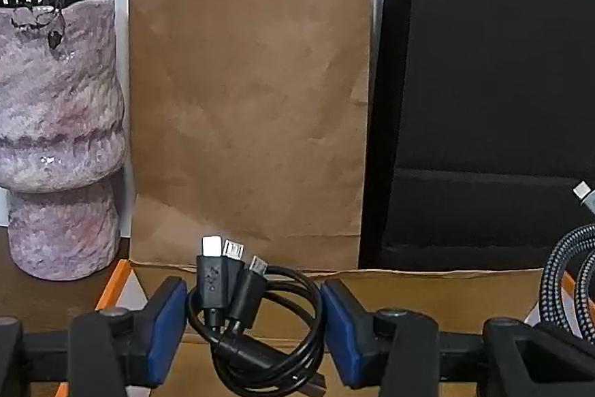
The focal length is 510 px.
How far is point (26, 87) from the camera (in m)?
0.352
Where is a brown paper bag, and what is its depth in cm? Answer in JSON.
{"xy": [248, 67], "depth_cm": 40.5}
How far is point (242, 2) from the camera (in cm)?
39.4
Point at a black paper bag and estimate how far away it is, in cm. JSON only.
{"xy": [528, 40], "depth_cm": 33.5}
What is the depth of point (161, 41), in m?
0.419
